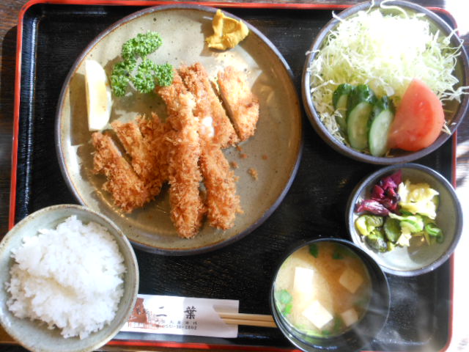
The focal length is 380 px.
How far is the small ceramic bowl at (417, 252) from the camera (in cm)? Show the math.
Edge pixels: (345, 219), (462, 219)
Physical size ≈ 12.3 cm
Size in pixels = 462 − 345 = 117 px
Depth = focal length × physical size ÷ size in pixels = 380 × 12.3 ÷ 117 = 39.9 cm
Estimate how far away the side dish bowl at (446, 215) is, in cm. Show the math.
Edge pixels: (346, 219), (462, 219)
Physical size ≈ 12.2 cm
Size in pixels = 462 − 346 = 116 px
Depth = focal length × physical size ÷ size in pixels = 380 × 12.2 ÷ 116 = 40.0 cm
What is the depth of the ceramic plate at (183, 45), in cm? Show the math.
Edge pixels: (175, 4), (175, 255)
Physical size ≈ 26.8 cm
Size in pixels = 255 − 4 = 251 px
Depth = focal length × physical size ÷ size in pixels = 380 × 26.8 ÷ 251 = 40.6 cm
